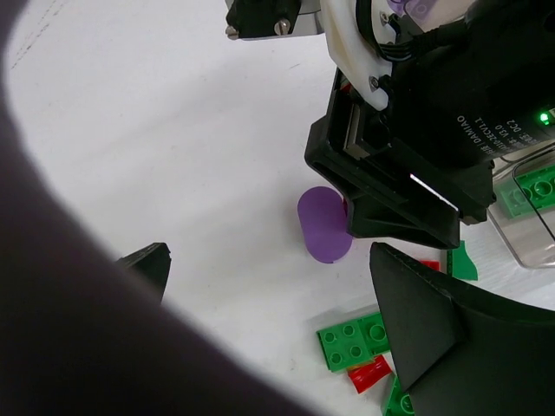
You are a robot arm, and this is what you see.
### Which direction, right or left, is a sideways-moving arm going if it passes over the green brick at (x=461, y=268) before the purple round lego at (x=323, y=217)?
Left

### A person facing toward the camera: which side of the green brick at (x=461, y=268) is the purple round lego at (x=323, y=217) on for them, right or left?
Right

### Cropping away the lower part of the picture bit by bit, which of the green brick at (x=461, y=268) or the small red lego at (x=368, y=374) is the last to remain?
The green brick

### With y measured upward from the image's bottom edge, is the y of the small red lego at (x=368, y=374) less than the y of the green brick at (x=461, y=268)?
Yes

